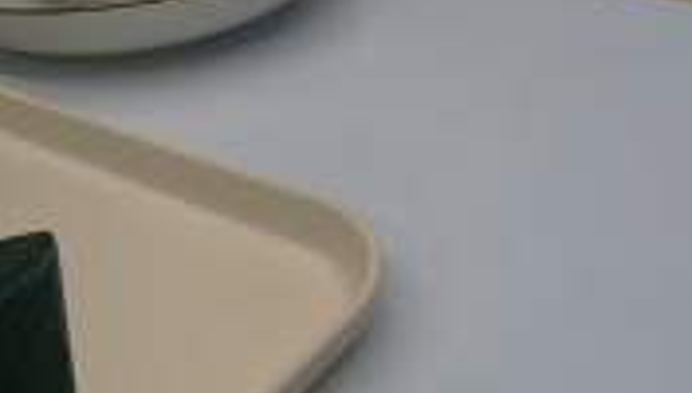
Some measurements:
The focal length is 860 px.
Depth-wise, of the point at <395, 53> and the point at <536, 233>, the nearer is the point at <536, 233>.
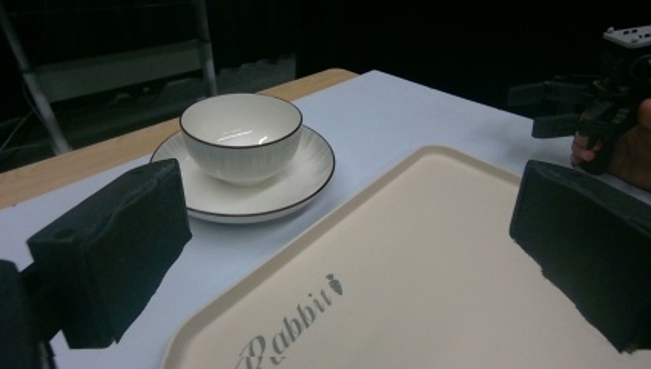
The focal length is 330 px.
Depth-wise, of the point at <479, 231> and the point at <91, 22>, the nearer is the point at <479, 231>.
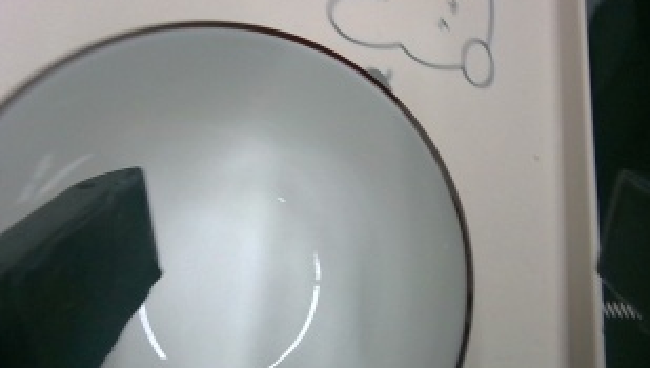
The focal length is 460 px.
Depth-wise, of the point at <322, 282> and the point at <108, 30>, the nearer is the point at <322, 282>.
